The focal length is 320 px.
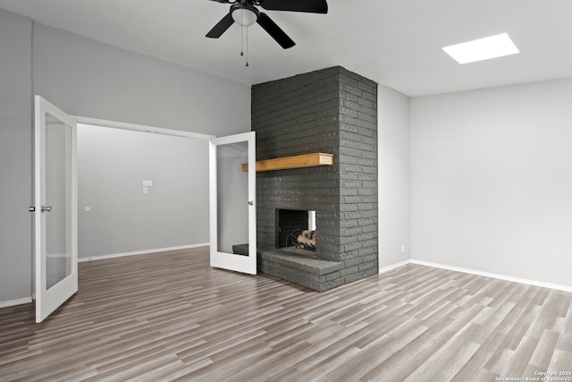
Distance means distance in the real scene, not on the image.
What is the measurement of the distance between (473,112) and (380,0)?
9.77 feet

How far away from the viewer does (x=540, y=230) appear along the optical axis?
14.1 feet

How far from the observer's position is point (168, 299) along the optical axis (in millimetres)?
3572

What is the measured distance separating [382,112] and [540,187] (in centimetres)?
232

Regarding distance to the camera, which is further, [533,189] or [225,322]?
[533,189]

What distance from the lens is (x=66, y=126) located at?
11.3 feet

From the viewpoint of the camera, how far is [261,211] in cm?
512

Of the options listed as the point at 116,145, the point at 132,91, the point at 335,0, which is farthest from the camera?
the point at 116,145

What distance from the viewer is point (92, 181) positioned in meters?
5.93

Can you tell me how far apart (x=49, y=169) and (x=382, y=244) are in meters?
4.30

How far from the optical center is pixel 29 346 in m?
2.43

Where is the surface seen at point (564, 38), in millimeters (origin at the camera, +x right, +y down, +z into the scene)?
(2773, -1522, 3195)

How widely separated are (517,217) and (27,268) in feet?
19.6

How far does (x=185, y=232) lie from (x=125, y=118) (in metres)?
3.59

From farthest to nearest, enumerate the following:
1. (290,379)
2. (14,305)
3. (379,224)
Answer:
1. (379,224)
2. (14,305)
3. (290,379)

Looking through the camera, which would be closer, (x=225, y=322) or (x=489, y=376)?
(x=489, y=376)

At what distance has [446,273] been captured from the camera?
188 inches

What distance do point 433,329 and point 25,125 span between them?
4.37m

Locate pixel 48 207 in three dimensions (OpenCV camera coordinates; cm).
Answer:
(-220, 16, 297)

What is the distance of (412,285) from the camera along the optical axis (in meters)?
4.11

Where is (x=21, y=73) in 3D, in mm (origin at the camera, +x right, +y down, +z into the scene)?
(-2643, -1172, 3211)

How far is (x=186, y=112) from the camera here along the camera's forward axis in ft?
14.6

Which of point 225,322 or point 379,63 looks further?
point 379,63
